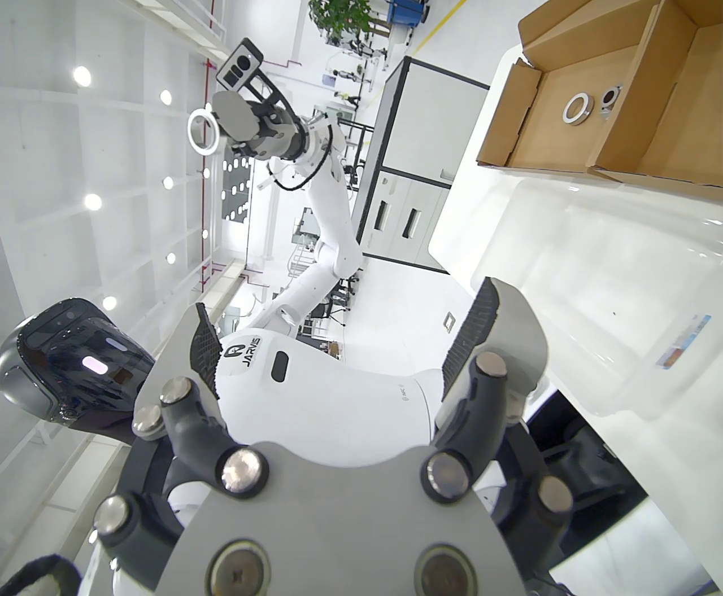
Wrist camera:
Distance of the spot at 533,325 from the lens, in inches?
3 inches
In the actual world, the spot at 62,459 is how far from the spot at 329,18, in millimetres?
7066 millimetres
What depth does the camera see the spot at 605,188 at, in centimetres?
36 centimetres
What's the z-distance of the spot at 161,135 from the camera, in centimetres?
436 centimetres
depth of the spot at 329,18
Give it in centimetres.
358 centimetres
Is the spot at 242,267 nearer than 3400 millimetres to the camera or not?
no
